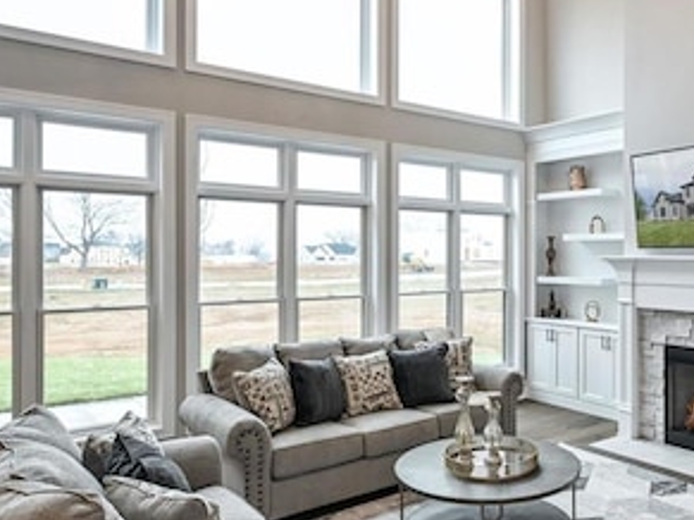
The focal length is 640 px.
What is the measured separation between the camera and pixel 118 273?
16.7 feet

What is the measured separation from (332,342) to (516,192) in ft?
10.1

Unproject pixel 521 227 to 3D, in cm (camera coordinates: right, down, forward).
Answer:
(197, -36, 689)

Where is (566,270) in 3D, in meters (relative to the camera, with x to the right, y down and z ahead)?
(2.45, 0.12, 6.73)

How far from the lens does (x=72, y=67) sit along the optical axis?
4.87m

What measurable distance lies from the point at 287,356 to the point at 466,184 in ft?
9.82

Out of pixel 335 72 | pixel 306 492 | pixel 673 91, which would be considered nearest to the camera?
pixel 306 492

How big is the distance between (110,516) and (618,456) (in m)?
3.88

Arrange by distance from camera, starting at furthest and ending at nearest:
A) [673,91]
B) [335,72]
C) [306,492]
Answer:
1. [335,72]
2. [673,91]
3. [306,492]

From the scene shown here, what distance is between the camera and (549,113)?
7.02 meters

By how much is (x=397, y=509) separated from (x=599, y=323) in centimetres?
327

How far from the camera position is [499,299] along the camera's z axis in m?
6.92

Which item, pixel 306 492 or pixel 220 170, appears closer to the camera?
pixel 306 492

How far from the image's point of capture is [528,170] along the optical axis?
6.96 m

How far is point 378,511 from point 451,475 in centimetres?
91

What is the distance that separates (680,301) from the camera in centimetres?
470

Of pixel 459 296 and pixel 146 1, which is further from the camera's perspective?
pixel 459 296

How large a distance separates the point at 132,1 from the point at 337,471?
12.2 feet

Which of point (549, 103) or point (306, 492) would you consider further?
point (549, 103)

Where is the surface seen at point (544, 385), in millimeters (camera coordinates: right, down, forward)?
(2149, 1348, 6591)

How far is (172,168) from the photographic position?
5147 mm

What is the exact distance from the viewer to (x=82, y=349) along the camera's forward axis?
498cm

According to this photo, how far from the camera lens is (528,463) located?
10.8 feet
